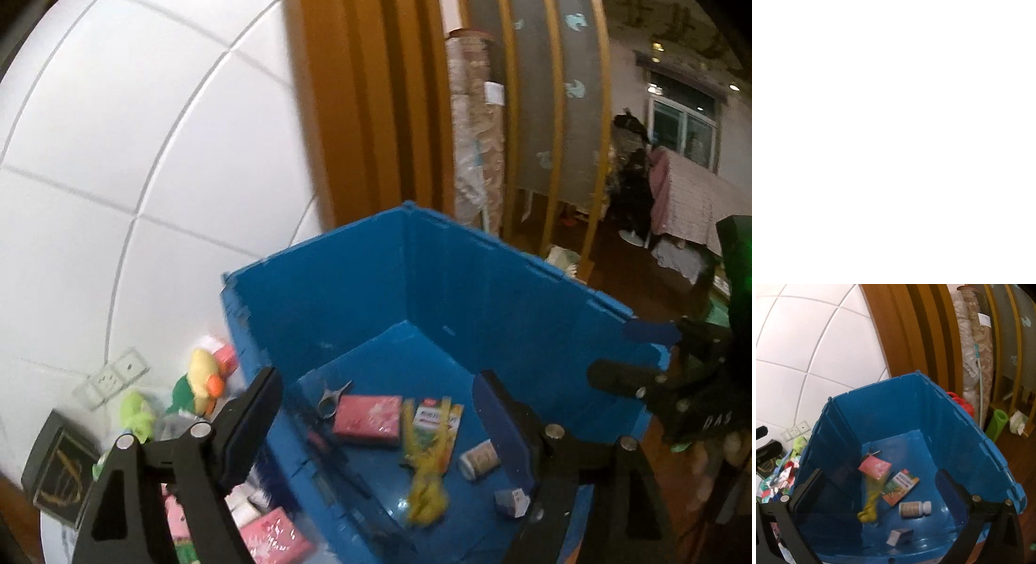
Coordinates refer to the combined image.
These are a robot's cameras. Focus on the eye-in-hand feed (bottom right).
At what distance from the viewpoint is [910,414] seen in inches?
25.56

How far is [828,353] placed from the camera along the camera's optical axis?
1.941 feet

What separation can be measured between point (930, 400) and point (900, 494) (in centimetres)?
35.1

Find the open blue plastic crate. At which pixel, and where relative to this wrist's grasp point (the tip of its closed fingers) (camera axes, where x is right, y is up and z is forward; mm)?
(926,404), offset (133, 118, 381)

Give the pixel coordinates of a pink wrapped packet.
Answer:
(874, 467)

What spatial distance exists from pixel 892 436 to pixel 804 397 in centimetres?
58.8

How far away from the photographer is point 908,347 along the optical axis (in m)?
0.603

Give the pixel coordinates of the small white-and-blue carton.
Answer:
[899, 535]

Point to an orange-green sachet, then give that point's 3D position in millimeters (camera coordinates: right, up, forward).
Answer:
(901,486), at (25, -231, 456)

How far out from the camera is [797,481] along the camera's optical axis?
0.672 feet

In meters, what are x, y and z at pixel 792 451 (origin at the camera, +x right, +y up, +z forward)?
(-0.569, -0.146, 0.563)

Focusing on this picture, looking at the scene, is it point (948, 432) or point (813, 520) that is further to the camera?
point (948, 432)

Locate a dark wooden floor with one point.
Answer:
(1033,452)

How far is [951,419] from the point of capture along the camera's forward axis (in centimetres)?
32.5

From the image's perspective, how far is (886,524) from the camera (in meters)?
0.366

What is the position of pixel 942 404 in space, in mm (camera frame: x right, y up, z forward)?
(132, 56, 361)

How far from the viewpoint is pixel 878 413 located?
61.9cm

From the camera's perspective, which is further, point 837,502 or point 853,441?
point 853,441

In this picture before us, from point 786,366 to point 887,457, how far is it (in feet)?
2.519

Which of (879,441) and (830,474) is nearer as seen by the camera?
(830,474)

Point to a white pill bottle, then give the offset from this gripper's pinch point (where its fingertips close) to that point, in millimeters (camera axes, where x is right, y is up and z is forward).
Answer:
[914, 508], offset (80, -222, 233)

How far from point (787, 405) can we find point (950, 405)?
0.878 meters

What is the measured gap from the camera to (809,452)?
28.4 centimetres
